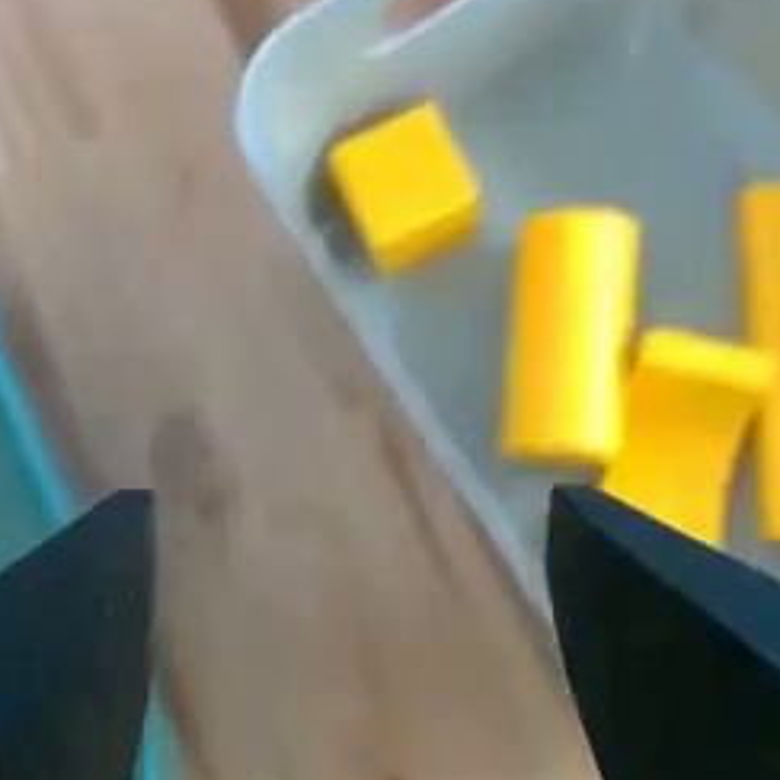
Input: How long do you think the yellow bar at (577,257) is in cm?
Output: 6 centimetres
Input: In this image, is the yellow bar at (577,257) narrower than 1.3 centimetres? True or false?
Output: false
